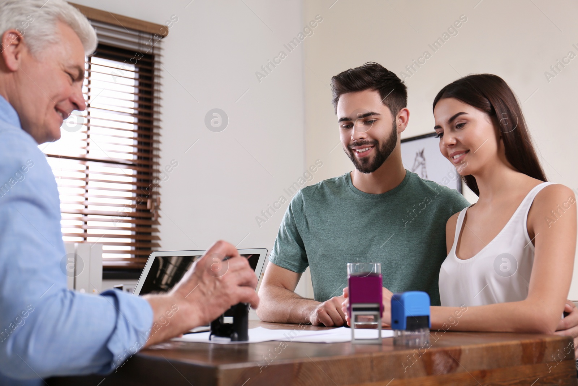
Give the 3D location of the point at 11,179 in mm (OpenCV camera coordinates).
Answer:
(-379, -18, 684)

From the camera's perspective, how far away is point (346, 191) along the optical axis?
188 centimetres

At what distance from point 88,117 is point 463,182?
2.31 meters

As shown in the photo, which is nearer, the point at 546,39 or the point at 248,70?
the point at 546,39

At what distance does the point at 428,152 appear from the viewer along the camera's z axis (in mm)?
3025

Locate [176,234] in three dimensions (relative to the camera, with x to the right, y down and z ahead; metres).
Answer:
(-0.75, 0.28, 3.35)

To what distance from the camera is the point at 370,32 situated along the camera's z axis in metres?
3.59

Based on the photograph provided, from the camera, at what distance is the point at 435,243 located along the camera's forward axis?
1.64 m

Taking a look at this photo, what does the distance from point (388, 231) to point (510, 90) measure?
59 cm

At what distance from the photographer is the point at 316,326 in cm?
127

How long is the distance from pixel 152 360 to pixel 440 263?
1169mm

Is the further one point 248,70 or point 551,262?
point 248,70

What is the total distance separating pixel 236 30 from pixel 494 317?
322cm

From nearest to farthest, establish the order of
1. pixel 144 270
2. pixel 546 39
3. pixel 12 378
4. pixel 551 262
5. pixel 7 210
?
1. pixel 7 210
2. pixel 12 378
3. pixel 551 262
4. pixel 144 270
5. pixel 546 39

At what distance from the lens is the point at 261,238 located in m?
3.70

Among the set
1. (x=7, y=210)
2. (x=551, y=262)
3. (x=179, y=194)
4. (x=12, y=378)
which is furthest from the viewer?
(x=179, y=194)

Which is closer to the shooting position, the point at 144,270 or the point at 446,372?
the point at 446,372

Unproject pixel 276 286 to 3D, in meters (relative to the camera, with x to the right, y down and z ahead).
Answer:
(-0.04, 0.33, 1.78)

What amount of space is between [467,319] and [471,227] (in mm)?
440

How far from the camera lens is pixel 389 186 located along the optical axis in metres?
1.82

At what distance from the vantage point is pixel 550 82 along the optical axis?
2.44 metres

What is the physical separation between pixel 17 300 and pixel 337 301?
75 cm

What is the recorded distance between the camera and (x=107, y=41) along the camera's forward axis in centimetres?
326
